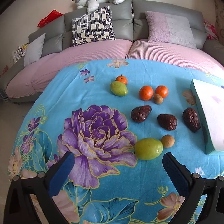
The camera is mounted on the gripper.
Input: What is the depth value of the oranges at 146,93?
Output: 9.9 inches
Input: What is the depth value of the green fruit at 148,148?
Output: 6.2 inches
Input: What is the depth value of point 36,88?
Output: 28.1 inches
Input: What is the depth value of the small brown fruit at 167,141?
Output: 6.7 inches
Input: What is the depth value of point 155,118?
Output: 8.9 inches
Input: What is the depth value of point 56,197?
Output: 5.3 inches
